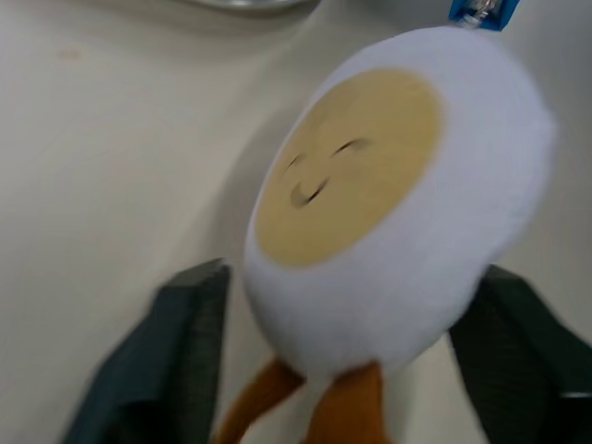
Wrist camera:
Can you estimate how far the white plush charm at x=398, y=216 is from the spot at pixel x=385, y=68 (inches)? A rough figure will do. Just the number.
=> 2
Can you estimate how far the spot at pixel x=214, y=141 is from the spot at pixel x=342, y=169 (inches)? A rough figure will do. Just the number.
=> 3
Can you estimate how far the spot at pixel x=291, y=291 is from the spot at pixel x=511, y=196 (inches)? A rough figure will do. Just the number.
=> 2
Distance to the spot at pixel x=214, y=141 exceeds distance to the white plush charm at x=398, y=216 by how much (inches)? A rough figure will do. Just the number.
=> 3
Quick one: the spot at pixel x=511, y=196 or the spot at pixel x=342, y=169, which is farther out from the camera?
=> spot at pixel x=342, y=169
What is the depth value of the spot at pixel x=507, y=295 (inches)? A rough figure will do. Just the number.
=> 3
Please tell me the depth of the spot at pixel x=291, y=291 as seen from the camera. (Unit: inches) A rough figure will do. Just the number.
=> 3
The spot at pixel x=412, y=126 is how far from the camera (inches)? A rough figure will do. Just the number.
=> 4
